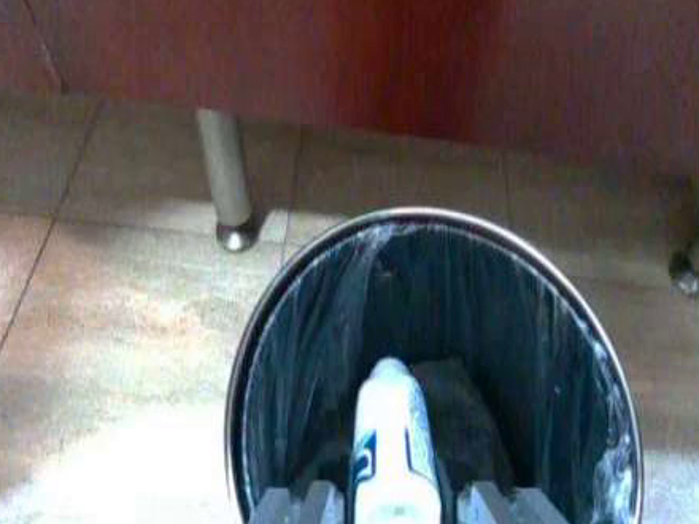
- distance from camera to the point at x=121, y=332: 0.623 m
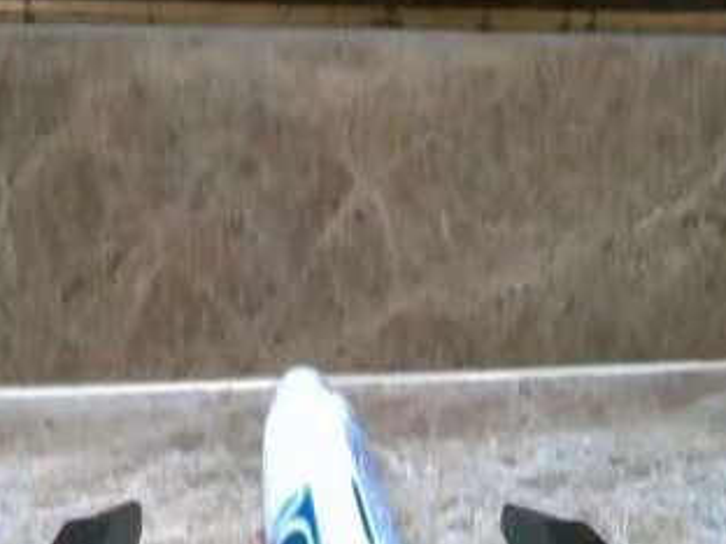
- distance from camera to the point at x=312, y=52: 0.331 m
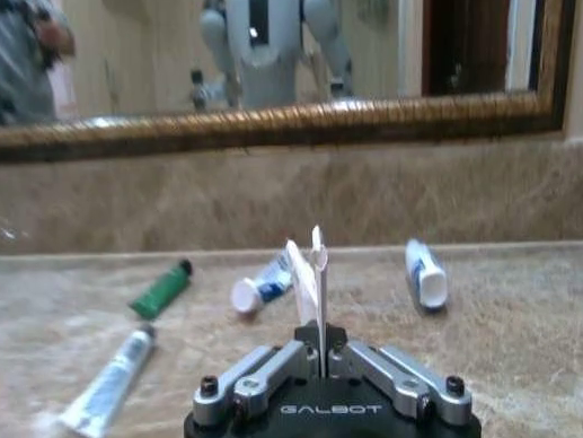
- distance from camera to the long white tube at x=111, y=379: 0.346 m
